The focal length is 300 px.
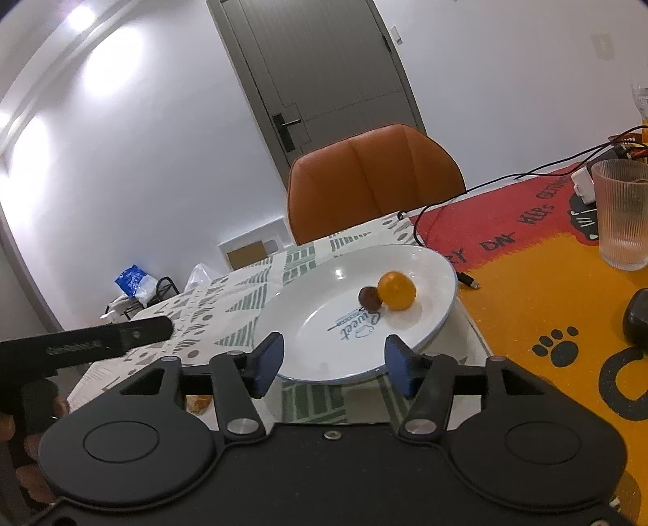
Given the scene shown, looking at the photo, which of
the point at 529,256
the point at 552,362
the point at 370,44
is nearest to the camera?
the point at 552,362

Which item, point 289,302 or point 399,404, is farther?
point 289,302

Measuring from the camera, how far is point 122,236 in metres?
1.744

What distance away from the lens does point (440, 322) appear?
20.9cm

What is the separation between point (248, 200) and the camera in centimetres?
170.7

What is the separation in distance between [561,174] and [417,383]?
571mm

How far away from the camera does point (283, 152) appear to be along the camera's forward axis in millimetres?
1605

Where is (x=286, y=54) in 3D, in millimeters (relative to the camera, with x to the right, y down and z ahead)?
(-260, -1185, 1366)

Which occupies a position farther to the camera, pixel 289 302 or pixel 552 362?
pixel 289 302

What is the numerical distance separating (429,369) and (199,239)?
1921mm

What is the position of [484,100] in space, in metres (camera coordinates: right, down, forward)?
(0.538, -0.591, 0.852)

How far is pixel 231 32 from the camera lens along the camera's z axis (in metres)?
1.277

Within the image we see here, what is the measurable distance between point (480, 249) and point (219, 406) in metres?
0.361

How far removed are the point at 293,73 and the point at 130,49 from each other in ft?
3.802

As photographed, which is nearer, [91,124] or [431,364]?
[431,364]

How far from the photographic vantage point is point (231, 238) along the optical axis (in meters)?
1.792

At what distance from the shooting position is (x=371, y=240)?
47.1 centimetres

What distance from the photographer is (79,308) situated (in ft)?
6.398

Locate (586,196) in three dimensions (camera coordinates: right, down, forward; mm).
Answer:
(376, -105, 322)

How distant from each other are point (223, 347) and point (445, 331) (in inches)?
10.54

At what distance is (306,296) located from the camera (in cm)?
35.3

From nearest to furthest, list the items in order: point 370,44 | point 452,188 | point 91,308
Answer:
point 452,188 → point 370,44 → point 91,308

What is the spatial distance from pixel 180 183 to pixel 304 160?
4.030ft
